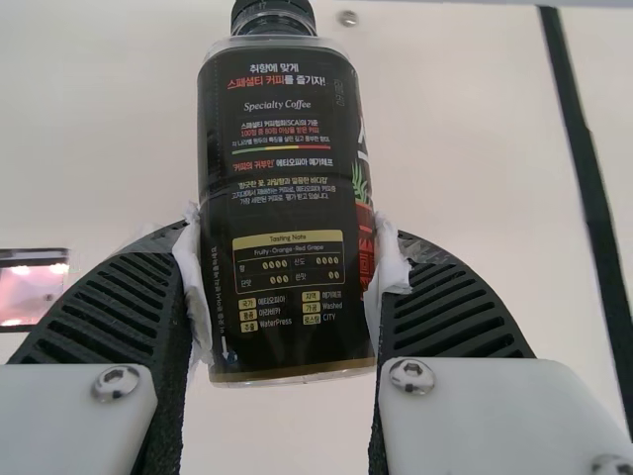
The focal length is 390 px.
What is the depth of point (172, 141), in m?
0.269
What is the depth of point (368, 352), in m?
0.105
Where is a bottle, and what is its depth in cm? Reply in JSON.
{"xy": [287, 212], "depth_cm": 10.5}
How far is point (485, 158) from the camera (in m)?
0.286
